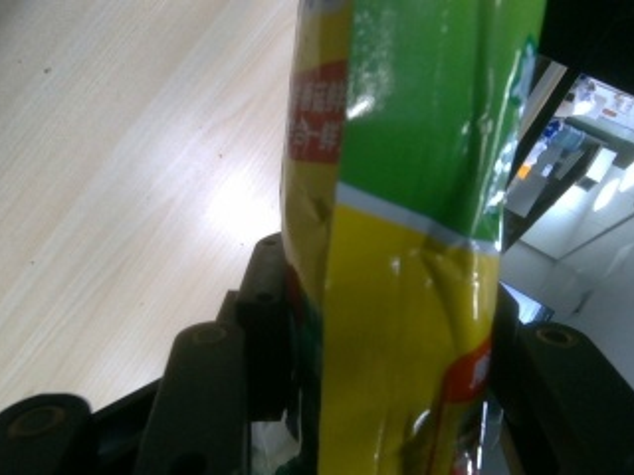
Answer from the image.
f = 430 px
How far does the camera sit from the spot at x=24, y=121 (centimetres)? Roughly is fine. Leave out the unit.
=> 16
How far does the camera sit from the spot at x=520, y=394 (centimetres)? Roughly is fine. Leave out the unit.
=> 7
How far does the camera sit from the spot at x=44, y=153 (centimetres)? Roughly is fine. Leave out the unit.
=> 17
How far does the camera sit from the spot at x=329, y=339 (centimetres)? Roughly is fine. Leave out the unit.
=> 6
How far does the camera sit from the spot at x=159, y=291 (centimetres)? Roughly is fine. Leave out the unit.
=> 24
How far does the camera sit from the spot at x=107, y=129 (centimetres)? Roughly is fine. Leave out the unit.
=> 19
